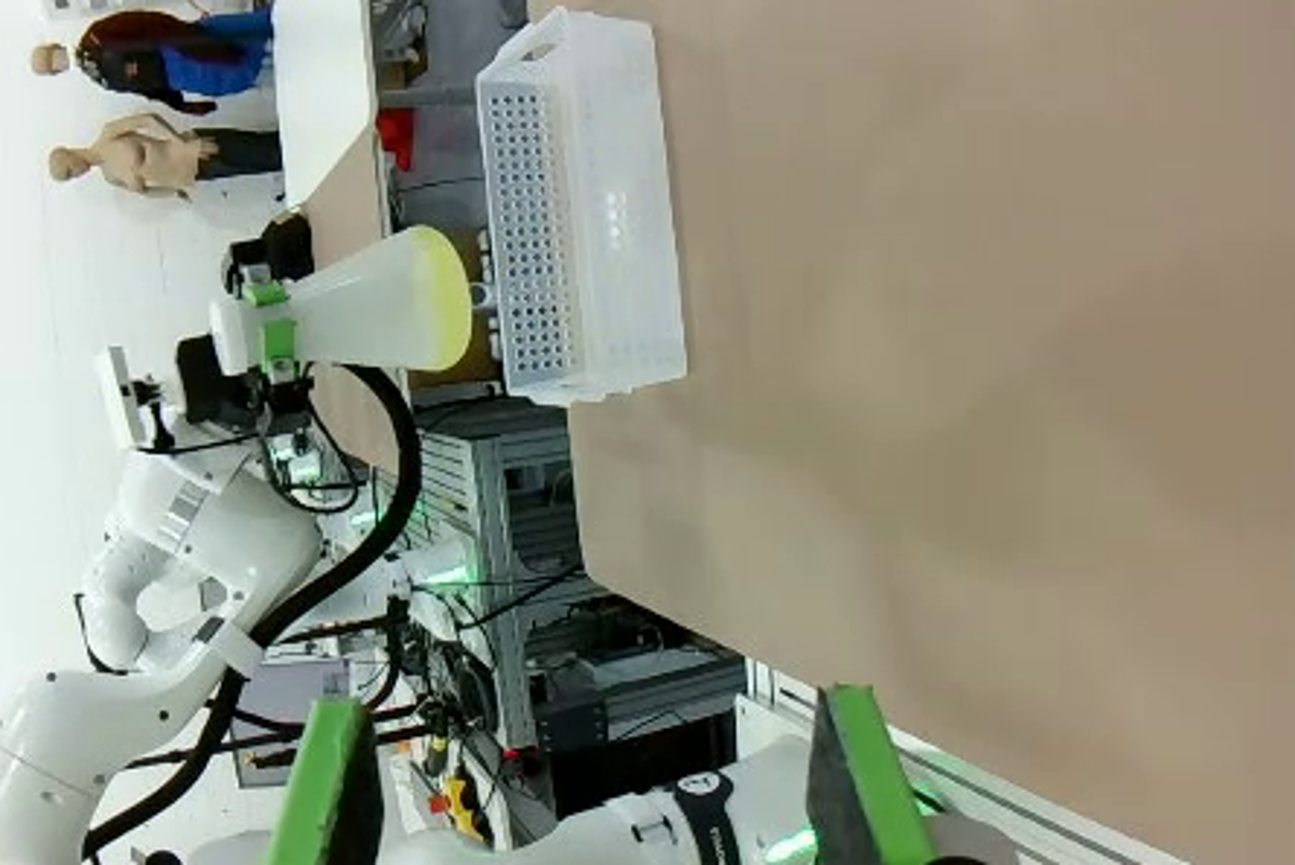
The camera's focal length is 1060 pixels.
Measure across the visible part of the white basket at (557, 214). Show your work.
Physical size: about 28.3 cm
Opposite edges: (562, 9), (596, 398)
Size in pixels = sqrt((596 - 562)^2 + (398 - 9)^2) = 390 px
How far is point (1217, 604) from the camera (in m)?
0.372
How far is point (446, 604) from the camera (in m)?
1.900
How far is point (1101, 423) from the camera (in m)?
0.421
